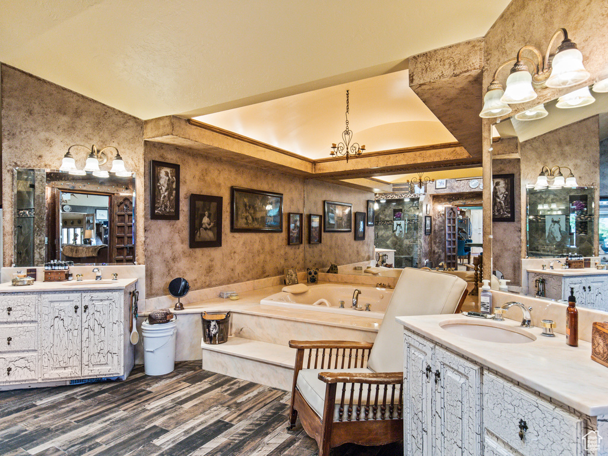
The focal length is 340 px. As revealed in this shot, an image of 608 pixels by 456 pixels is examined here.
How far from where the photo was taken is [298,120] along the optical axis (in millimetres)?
4422

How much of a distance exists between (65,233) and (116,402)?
170 cm

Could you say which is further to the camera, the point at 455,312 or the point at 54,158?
the point at 54,158

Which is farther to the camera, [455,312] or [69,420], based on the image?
[69,420]

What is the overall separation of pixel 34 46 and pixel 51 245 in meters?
1.76

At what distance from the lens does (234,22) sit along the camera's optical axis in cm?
218

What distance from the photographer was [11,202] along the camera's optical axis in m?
3.23

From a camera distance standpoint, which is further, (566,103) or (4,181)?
(4,181)

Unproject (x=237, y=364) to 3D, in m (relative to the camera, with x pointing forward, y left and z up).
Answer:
(3.32, 0.64, -1.31)

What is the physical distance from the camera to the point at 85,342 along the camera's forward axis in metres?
3.08

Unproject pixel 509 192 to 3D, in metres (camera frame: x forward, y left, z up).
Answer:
(2.02, -1.20, 0.21)

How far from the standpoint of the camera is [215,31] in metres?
2.28

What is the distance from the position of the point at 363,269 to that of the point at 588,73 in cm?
418

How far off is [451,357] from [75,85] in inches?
150

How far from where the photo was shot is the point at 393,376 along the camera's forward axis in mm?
1901

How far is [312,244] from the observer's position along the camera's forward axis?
5.96 m

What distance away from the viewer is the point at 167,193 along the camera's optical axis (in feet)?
12.6

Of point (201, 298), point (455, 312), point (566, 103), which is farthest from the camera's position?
point (201, 298)

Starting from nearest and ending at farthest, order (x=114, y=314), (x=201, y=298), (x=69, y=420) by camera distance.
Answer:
(x=69, y=420) < (x=114, y=314) < (x=201, y=298)

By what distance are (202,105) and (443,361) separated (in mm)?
2853

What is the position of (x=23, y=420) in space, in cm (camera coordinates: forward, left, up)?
(251, 204, -140)

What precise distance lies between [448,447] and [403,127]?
3881mm

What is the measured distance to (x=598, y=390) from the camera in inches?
39.8
